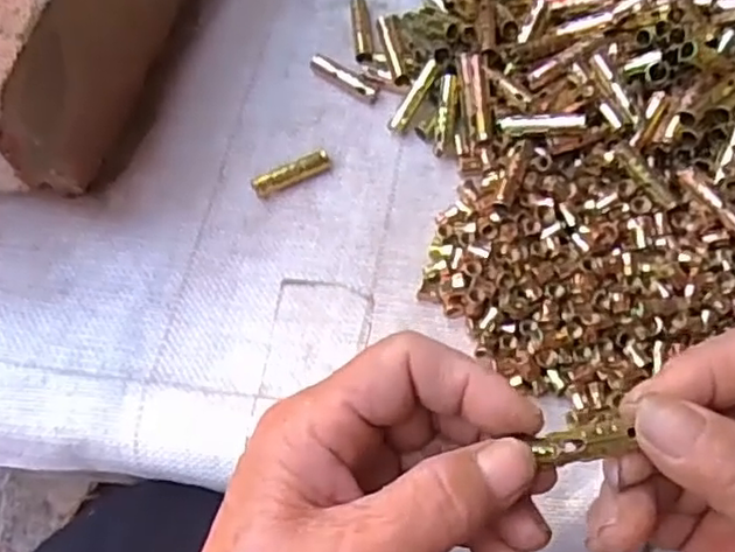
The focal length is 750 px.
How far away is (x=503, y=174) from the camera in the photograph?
36.1 cm

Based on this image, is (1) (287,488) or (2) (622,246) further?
(2) (622,246)

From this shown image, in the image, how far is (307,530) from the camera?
188mm

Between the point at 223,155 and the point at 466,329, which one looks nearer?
the point at 466,329

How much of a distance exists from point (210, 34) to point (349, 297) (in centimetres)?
17.5

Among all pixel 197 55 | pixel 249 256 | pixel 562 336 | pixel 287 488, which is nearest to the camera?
pixel 287 488

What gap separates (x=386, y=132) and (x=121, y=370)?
17.4cm

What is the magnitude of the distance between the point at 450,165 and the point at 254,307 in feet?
0.40

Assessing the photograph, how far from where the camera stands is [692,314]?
0.33 metres

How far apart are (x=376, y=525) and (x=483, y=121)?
9.41 inches

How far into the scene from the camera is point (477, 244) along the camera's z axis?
1.137 ft

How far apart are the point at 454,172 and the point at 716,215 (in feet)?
0.41

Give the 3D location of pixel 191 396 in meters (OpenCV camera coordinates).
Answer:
(-0.075, 0.051, 0.320)

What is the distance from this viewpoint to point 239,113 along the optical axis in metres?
0.40

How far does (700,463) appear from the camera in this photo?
0.630 ft

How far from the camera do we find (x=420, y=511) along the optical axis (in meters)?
0.19

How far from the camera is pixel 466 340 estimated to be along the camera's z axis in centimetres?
33.6

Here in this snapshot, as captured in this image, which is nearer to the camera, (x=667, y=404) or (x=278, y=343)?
(x=667, y=404)

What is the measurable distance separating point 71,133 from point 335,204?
0.12m

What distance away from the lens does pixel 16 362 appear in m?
0.33

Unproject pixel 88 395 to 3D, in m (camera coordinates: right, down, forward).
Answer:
(-0.119, 0.051, 0.322)

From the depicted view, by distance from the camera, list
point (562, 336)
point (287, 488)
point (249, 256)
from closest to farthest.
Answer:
1. point (287, 488)
2. point (562, 336)
3. point (249, 256)

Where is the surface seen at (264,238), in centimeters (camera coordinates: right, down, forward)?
(-4.9, -1.7, 36.2)
